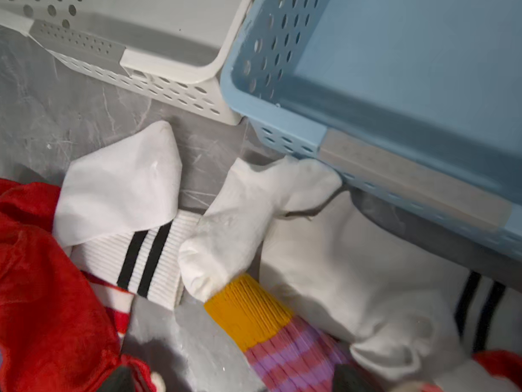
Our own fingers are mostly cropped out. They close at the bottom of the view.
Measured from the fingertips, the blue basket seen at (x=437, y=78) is 24 cm away.
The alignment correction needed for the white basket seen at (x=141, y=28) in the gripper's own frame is 8 cm left and 12 cm up.
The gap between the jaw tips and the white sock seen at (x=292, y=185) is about 13 cm.
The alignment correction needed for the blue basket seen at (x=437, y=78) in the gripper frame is 15 cm right and 8 cm up.
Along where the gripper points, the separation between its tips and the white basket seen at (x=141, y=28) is 26 cm.
